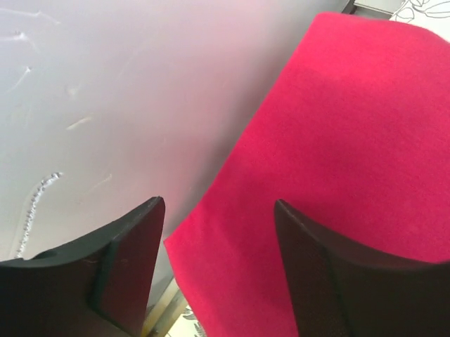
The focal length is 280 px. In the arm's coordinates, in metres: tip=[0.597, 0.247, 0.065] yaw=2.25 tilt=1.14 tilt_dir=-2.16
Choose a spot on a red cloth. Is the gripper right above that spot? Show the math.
Red cloth: pixel (346, 140)
Where the gripper would land: (234, 205)
Error right in the image ≈ 0.065 m
Error up in the image ≈ 0.030 m
Image right, in the arm's axes = (cos(yaw), sin(yaw)) = (cos(2.25), sin(2.25)) = (-0.628, 0.778)
Image up, in the arm's axes = (-sin(yaw), cos(yaw)) = (-0.778, -0.628)
Move = error right * image right + error up * image up = 0.065 * (-0.628, 0.778) + 0.030 * (-0.778, -0.628) = (-0.064, 0.032) m
Goal = tip + move = (0.597, 0.247) + (-0.064, 0.032) = (0.533, 0.279) m
Length of the move = sqrt((-0.064)^2 + 0.032^2) = 0.072 m
Lined up (within 0.02 m)? 0.072 >= 0.02, so no
